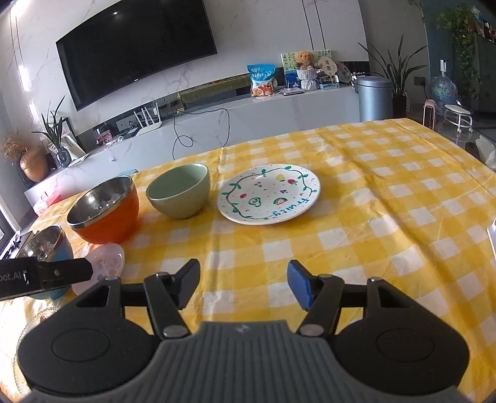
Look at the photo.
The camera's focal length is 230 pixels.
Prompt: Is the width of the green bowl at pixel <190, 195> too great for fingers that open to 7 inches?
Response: nope

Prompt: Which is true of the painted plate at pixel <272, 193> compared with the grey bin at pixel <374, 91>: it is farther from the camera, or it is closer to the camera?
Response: closer

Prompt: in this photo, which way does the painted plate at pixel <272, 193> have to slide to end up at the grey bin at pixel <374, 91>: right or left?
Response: right

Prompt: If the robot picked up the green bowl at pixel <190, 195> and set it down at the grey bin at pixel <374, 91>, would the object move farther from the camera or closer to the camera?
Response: farther

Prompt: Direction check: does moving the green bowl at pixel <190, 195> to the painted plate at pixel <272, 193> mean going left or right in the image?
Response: right

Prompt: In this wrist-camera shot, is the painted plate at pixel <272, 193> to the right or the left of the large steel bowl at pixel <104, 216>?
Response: right

